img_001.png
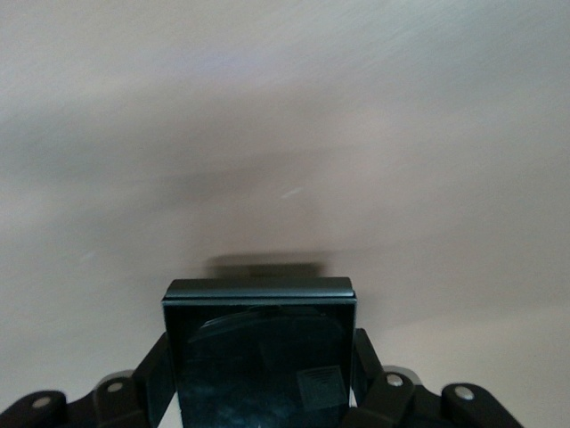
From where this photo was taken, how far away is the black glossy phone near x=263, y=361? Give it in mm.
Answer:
133 mm.
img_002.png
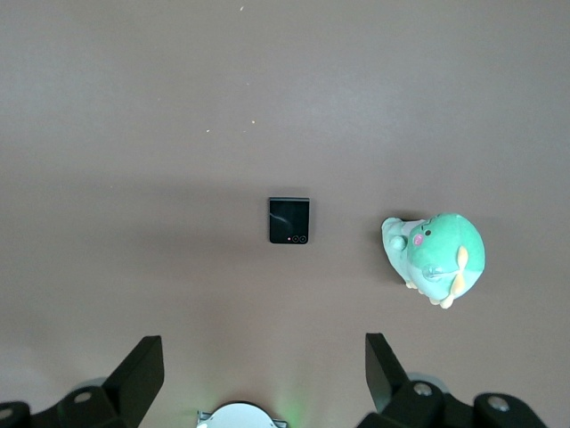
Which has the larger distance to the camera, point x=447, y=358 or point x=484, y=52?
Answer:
Point x=447, y=358.
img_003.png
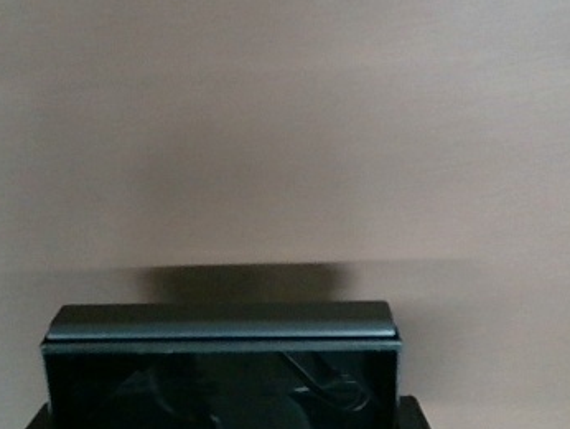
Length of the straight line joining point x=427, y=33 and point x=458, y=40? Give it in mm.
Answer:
7 mm.
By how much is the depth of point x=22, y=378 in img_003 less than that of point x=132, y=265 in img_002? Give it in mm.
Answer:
489 mm.
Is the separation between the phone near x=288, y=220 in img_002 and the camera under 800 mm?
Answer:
Yes.
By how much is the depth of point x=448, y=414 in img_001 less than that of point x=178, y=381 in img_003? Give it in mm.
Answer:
32 mm.
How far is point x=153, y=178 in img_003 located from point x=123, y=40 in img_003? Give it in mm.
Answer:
32 mm.
